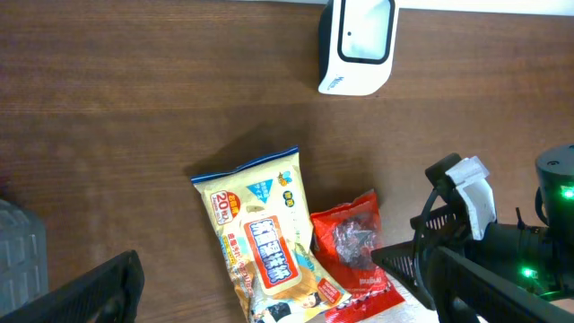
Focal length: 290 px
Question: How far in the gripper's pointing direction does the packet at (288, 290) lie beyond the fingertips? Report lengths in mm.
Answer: 168

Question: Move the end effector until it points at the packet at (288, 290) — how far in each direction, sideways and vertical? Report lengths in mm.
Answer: right 1; down 212

